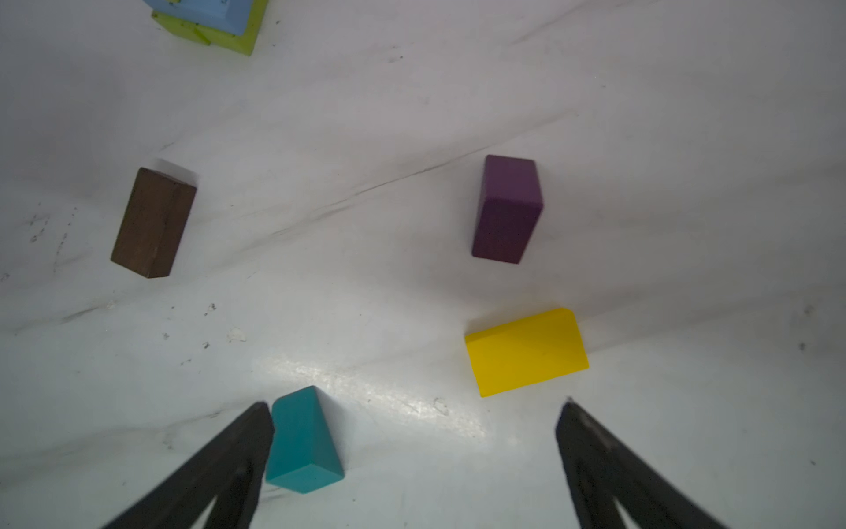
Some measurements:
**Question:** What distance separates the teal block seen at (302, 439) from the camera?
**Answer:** That's 16.8cm.

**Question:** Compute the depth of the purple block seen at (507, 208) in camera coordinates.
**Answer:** The camera is 15.0cm from the purple block seen at (507, 208).

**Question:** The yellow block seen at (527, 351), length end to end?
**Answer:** I make the yellow block seen at (527, 351) about 6.1cm.

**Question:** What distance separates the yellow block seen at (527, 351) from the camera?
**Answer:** Depth: 16.1cm.

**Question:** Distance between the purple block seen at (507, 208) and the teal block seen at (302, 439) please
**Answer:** They're about 16.5cm apart.

